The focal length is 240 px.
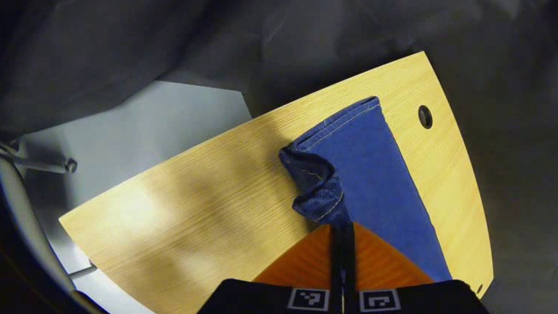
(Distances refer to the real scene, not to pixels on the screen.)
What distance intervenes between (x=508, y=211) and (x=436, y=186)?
365 millimetres

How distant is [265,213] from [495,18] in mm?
581

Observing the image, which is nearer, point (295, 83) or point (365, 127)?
point (365, 127)

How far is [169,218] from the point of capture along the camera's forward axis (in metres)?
0.239

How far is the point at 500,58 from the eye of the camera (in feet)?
0.921

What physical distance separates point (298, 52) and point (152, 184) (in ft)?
2.118

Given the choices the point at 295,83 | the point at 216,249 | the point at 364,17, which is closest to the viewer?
the point at 216,249

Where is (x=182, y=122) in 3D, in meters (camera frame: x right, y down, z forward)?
(-0.447, -0.161, 1.004)

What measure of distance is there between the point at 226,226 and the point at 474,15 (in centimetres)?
61.5

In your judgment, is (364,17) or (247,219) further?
(364,17)

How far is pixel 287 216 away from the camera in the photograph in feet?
0.973

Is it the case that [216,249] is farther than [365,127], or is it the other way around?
[365,127]

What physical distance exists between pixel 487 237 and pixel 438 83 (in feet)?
2.251

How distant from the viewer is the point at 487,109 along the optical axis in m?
0.383

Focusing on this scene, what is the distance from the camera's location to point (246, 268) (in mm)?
268

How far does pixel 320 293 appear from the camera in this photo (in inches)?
2.74

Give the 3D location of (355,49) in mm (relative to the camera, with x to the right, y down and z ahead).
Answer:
(212, -361, 599)

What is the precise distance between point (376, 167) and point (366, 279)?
0.310 meters

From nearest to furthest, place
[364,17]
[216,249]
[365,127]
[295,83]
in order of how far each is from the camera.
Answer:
[216,249], [365,127], [364,17], [295,83]

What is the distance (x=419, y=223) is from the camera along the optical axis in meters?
0.396

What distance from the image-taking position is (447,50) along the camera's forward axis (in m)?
0.387

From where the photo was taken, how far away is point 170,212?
24.1cm

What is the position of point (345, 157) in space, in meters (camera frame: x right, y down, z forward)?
(0.097, 0.001, 0.335)
